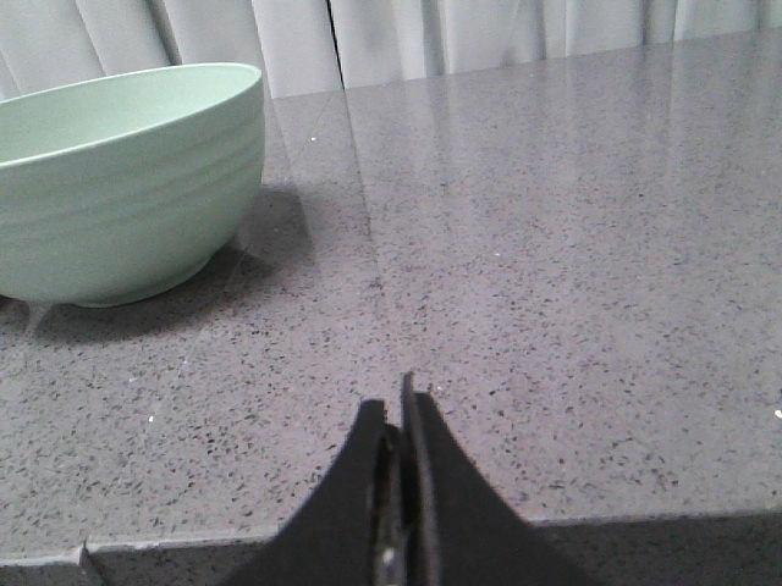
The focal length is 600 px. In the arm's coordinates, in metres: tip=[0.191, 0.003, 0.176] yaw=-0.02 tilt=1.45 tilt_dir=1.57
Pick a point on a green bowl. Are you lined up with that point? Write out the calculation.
Green bowl: pixel (121, 183)
Going straight down, the gripper lands: below the image
Error right in the image: about -0.113 m
Error up in the image: about 0.157 m
Image right, in the arm's axes = (cos(yaw), sin(yaw)) = (cos(-0.02), sin(-0.02)) = (1.000, -0.020)
Image up, in the arm's axes = (-sin(yaw), cos(yaw)) = (0.020, 1.000)
Move = error right * image right + error up * image up = -0.113 * (1.000, -0.020) + 0.157 * (0.020, 1.000) = (-0.110, 0.159) m
Target = tip + move = (0.191, 0.003) + (-0.110, 0.159) = (0.081, 0.162) m
Distance to move = sqrt((-0.110)^2 + 0.159^2) = 0.193 m
Lined up (within 0.02 m)? 0.193 >= 0.02, so no
